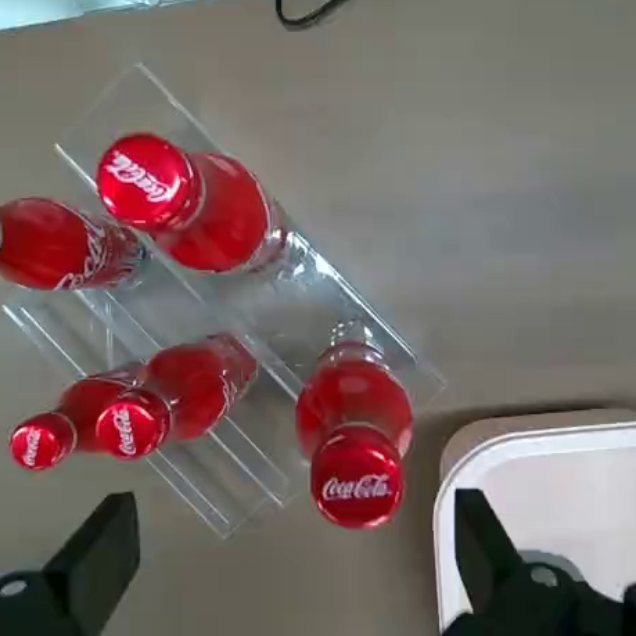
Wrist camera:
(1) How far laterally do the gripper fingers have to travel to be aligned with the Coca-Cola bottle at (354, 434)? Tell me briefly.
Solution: Should be 0.016 m to the right.
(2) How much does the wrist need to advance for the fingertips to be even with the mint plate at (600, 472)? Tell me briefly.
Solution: I don't see the mint plate anywhere in the frame.
